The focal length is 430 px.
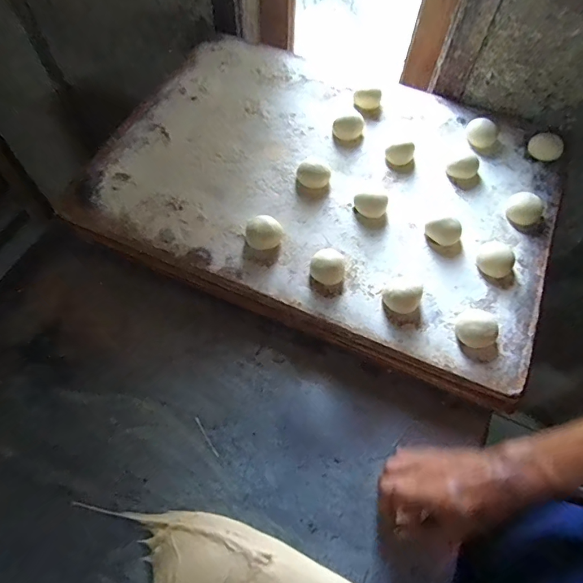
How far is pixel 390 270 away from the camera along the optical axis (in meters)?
0.512

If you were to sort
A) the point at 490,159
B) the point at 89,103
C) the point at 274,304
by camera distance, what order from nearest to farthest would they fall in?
1. the point at 274,304
2. the point at 490,159
3. the point at 89,103

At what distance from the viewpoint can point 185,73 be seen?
68.7cm

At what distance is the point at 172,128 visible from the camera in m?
0.616

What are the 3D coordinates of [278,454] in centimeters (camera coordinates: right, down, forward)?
(-1.4, 17.8, 46.7)

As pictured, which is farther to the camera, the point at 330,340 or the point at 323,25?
the point at 323,25

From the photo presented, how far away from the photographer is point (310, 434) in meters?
0.479

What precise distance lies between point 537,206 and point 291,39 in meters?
0.534

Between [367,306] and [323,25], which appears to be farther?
[323,25]

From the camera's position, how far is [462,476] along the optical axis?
1.360 feet

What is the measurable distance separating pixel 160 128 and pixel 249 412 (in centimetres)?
41.8

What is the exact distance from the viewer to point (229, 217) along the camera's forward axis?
54.5 centimetres

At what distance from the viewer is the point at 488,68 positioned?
24.16 inches

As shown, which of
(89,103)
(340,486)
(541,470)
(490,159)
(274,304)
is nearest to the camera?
(541,470)

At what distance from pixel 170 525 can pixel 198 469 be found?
2.24 inches

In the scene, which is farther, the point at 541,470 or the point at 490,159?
the point at 490,159

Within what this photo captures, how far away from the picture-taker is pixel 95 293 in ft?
1.825

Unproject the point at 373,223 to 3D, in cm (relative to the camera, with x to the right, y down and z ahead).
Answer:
(10.4, -8.6, 54.1)

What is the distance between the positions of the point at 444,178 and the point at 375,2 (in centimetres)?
35.8

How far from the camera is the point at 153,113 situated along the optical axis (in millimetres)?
635

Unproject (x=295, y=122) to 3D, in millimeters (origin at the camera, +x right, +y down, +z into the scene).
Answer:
(5, -250, 632)

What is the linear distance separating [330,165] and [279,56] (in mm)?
256

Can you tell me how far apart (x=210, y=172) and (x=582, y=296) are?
808mm
